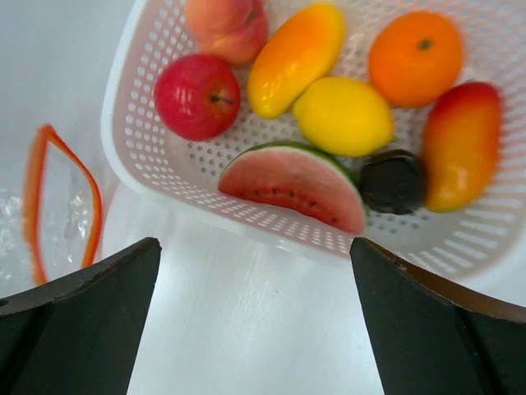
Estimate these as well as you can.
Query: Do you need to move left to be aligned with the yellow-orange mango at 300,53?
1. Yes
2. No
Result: 2
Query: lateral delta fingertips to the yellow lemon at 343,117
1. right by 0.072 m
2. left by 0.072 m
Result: 1
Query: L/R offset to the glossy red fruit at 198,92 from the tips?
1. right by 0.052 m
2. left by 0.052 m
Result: 2
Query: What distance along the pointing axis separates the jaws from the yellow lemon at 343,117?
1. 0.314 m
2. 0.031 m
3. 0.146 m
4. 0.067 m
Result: 3
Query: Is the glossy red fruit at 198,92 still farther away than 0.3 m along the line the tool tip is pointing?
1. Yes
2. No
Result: 2
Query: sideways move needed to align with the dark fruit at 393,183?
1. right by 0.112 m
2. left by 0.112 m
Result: 1
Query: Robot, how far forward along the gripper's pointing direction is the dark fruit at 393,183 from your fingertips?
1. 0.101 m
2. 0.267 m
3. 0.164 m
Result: 1
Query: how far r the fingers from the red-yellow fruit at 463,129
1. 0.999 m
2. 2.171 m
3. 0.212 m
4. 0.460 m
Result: 3
